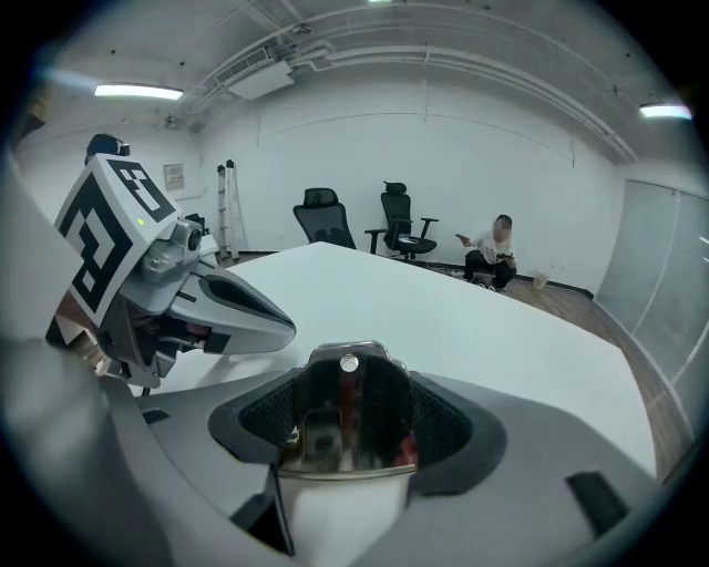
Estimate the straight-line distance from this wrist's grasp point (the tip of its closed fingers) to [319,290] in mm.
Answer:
233

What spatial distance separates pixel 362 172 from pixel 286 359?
2380 millimetres

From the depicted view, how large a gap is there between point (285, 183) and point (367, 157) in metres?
1.279

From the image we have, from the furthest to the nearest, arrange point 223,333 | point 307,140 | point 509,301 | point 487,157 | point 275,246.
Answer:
point 275,246 → point 307,140 → point 487,157 → point 509,301 → point 223,333

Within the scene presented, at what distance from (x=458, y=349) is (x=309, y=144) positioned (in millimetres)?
2764

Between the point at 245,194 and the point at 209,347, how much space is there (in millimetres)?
3375

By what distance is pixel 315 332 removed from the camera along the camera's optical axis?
228 mm

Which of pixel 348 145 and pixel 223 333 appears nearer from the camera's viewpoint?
pixel 223 333

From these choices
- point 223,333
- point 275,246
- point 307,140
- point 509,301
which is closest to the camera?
point 223,333

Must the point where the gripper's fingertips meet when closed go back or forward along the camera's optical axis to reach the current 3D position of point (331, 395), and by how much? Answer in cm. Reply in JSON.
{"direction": "back", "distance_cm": 3.1}

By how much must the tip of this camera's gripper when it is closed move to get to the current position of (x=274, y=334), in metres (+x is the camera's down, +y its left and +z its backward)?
(-0.012, 0.066, -0.029)

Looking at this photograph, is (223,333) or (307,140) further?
(307,140)

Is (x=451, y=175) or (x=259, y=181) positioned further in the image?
(x=259, y=181)

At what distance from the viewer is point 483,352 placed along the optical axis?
19.0cm

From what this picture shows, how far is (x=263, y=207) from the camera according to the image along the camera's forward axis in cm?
243.3

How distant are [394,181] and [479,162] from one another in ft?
3.719

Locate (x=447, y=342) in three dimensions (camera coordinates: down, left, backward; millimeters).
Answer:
(77, -129, -212)

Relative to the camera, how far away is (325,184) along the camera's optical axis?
2.089m

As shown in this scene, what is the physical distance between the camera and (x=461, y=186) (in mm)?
1713

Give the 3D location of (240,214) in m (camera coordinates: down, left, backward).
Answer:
(-1.380, 2.130, -2.562)

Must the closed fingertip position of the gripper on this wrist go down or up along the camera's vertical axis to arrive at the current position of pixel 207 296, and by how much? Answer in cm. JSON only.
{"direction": "up", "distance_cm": 4.7}

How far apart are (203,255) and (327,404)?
95.3cm

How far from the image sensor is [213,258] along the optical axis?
68.5cm

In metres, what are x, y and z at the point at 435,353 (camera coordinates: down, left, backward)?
(0.086, -0.105, -0.198)

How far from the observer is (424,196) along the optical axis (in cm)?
190.5

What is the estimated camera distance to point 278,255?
47.4 centimetres

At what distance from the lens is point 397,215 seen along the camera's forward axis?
6.321 ft
